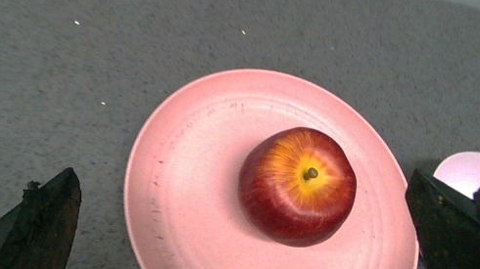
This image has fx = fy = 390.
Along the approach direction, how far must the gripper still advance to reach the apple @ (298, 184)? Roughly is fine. 4 inches
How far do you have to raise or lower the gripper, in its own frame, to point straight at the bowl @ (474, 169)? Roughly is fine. 6 inches down
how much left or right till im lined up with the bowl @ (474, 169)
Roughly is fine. 9 inches right
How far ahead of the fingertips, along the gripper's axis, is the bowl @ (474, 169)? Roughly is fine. 7 inches
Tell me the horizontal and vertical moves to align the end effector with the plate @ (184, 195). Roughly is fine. 1 inch left and 5 inches down
